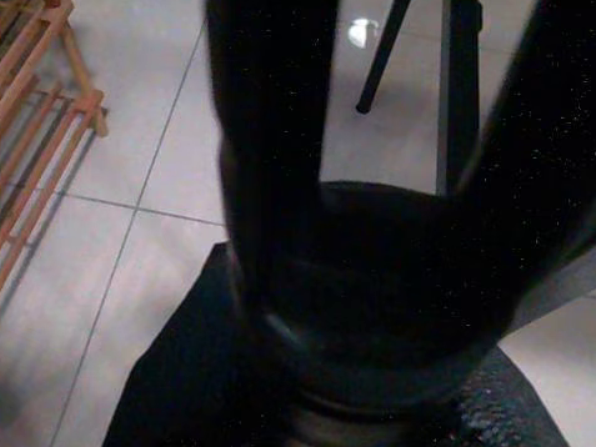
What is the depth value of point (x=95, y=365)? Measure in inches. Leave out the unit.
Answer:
27.7
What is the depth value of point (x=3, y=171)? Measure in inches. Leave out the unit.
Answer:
30.1
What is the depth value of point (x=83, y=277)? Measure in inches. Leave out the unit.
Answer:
29.8
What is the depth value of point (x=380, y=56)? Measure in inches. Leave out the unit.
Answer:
32.8
